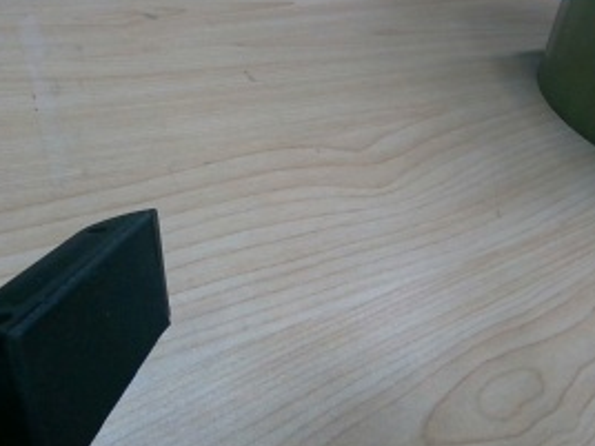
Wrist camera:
Need depth of pixel (45, 136) from the camera.
A. 0.211 m
B. 0.134 m
A
Tell me the distance from the camera to pixel (236, 267).
A. 0.361 m
B. 0.168 m
B
Does pixel (127, 125) or pixel (454, 27) sit farther from the camera?
A. pixel (454, 27)
B. pixel (127, 125)
A
Which is farther away in this picture, pixel (349, 249) or pixel (125, 382)?
A. pixel (349, 249)
B. pixel (125, 382)
A
